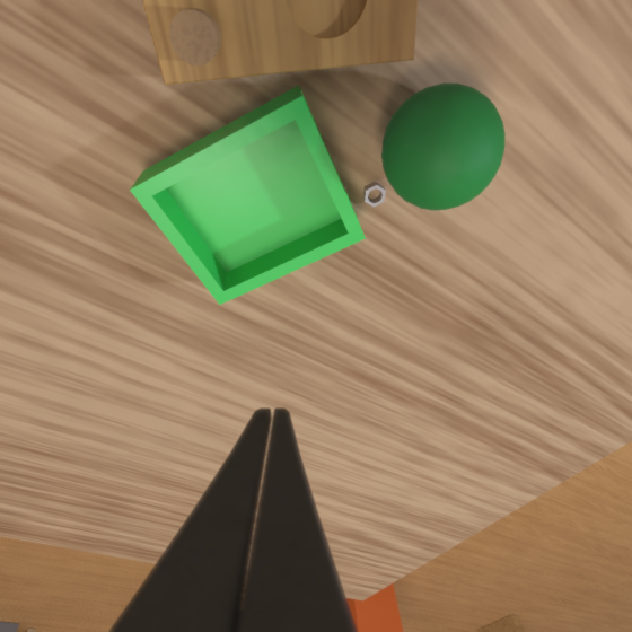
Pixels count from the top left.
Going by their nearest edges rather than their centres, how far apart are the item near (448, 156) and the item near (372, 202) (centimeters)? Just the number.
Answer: 1.0
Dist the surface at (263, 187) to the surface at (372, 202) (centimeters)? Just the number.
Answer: 5.3
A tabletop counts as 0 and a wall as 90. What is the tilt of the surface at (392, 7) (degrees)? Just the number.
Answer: 0
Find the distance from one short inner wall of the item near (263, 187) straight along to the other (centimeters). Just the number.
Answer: 6.7
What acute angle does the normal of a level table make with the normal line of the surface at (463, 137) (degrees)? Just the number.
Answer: 25
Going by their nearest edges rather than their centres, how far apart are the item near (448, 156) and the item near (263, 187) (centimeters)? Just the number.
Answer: 1.8
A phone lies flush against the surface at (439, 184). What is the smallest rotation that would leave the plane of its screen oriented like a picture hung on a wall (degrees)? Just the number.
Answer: 67
